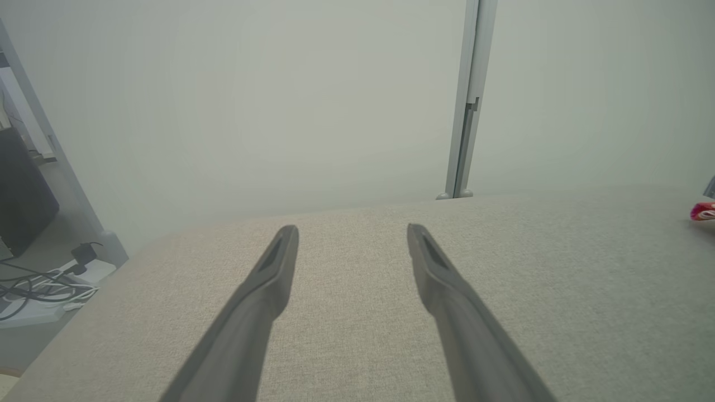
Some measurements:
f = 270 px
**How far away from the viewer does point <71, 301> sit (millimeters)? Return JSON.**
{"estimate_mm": 801}

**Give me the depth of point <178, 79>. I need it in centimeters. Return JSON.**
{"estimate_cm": 58.7}

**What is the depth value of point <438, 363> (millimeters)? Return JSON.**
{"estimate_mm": 229}

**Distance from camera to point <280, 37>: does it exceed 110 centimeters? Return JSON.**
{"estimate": false}

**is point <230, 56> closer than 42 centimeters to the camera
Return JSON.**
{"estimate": false}

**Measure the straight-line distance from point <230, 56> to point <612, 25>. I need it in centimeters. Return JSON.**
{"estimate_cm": 92.3}

